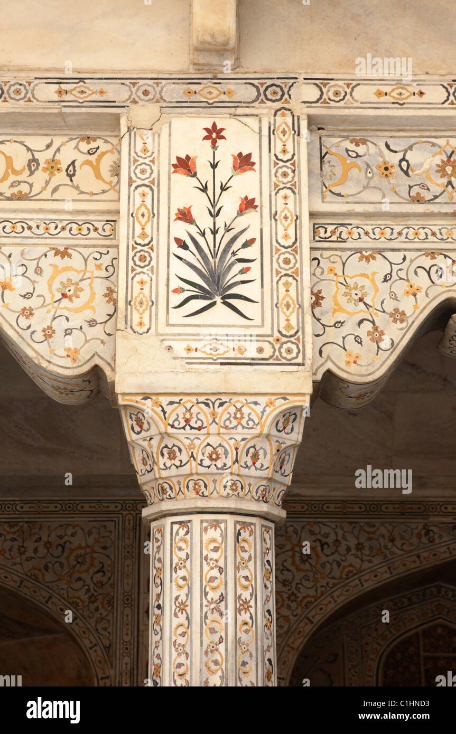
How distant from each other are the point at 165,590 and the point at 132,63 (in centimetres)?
186

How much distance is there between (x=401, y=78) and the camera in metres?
3.36

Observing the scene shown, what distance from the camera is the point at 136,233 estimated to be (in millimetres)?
3156

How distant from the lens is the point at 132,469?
5297 mm

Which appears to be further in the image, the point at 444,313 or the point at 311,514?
the point at 311,514

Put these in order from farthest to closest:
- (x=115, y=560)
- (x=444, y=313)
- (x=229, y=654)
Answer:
(x=115, y=560)
(x=444, y=313)
(x=229, y=654)

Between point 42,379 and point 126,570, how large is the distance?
2253mm

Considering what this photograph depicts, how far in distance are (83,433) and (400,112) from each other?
2.72 meters

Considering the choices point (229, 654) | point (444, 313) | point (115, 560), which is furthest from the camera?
point (115, 560)

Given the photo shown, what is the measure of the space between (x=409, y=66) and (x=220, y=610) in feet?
6.64

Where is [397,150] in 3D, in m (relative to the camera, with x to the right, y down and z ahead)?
(0.61, -0.78, 3.36)

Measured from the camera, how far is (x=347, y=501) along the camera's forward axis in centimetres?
533

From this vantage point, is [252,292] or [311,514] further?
[311,514]

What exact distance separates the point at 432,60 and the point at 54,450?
3.01m

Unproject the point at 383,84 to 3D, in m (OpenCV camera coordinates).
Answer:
(0.56, -1.02, 3.36)

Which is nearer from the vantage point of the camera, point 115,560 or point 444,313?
point 444,313

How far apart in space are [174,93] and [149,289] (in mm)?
759

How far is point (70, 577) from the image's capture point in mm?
5152

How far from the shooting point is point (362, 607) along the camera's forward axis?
5.38 metres

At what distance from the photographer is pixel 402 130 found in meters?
3.38

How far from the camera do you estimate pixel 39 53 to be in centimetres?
338

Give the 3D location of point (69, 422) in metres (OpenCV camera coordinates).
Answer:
(-0.89, 0.31, 5.22)

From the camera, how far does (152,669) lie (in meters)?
2.88
